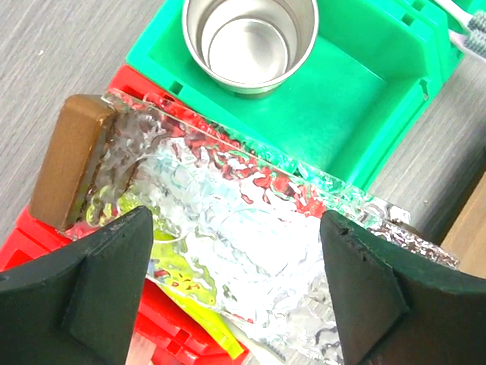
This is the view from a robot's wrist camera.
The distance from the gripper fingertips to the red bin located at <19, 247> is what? 15.1 cm
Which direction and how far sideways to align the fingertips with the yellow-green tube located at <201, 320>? 2.1 cm to the left
